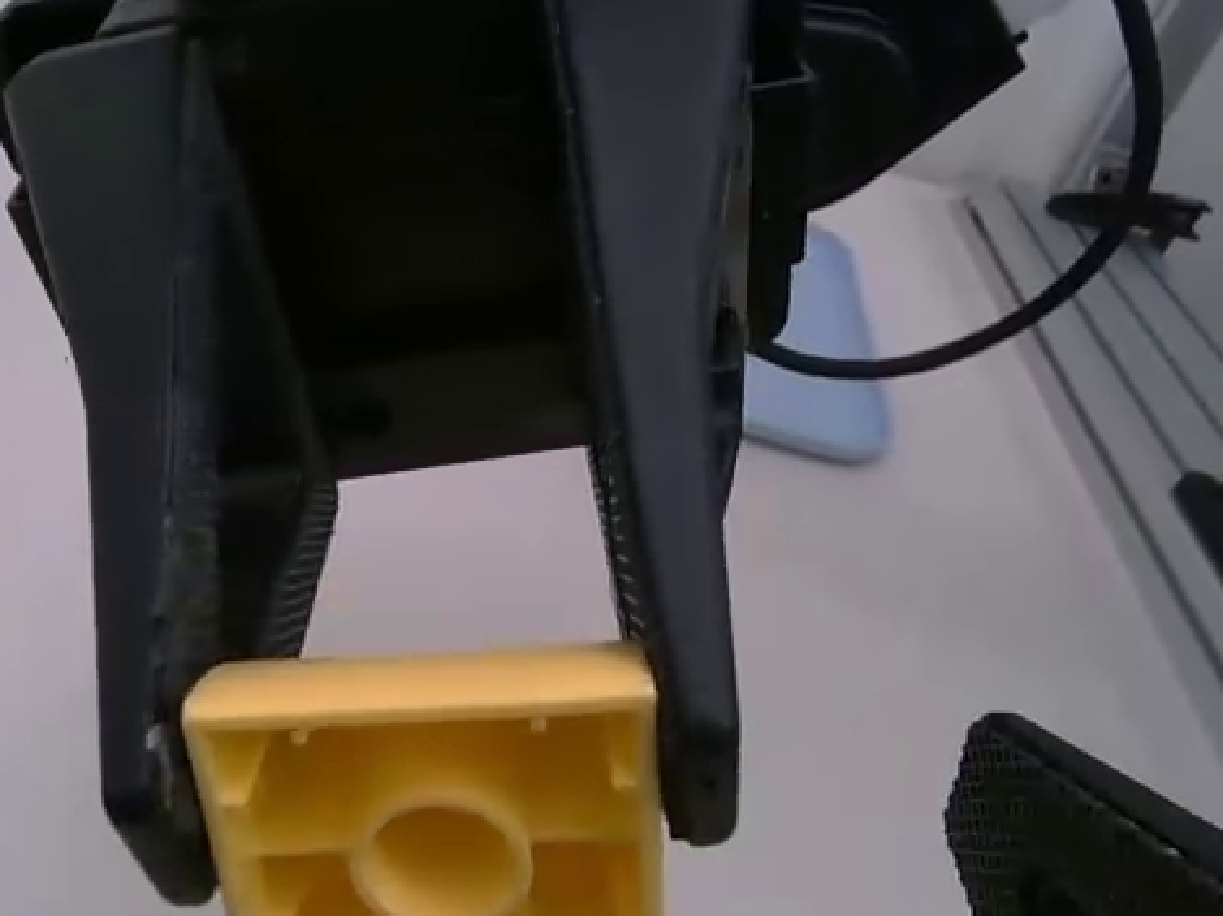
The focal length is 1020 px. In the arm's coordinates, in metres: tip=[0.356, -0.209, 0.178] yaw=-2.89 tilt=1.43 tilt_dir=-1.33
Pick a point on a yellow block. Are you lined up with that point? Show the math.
Yellow block: at (438, 852)
Spot straight below the gripper: below the image
Error right in the image ≈ -0.004 m
Error up in the image ≈ -0.016 m, ignoring height (the point only appears above the landing spot because of the viewpoint)
Image right, in the arm's axes = (cos(yaw), sin(yaw)) = (cos(-2.89), sin(-2.89)) = (-0.969, -0.249)
Image up, in the arm's axes = (-sin(yaw), cos(yaw)) = (0.249, -0.969)
Move = error right × image right + error up × image up = -0.004 × (-0.969, -0.249) + (-0.016) × (0.249, -0.969) = (0.000, 0.017) m
New position = tip + move = (0.356, -0.209) + (0.000, 0.017) = (0.356, -0.192) m
Distance to move = √(0.000² + 0.017²) = 0.017 m
Lined up (within 0.02 m)? 0.017 < 0.02, so yes
